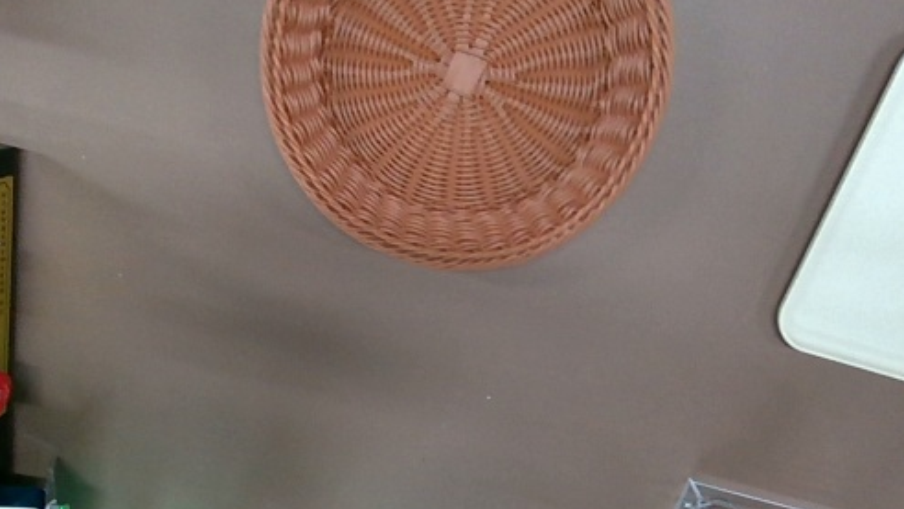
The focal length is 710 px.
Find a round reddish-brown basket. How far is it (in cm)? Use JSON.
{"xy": [469, 24], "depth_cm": 53.8}
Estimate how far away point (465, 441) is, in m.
0.669
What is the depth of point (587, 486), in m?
0.674
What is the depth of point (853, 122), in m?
0.550
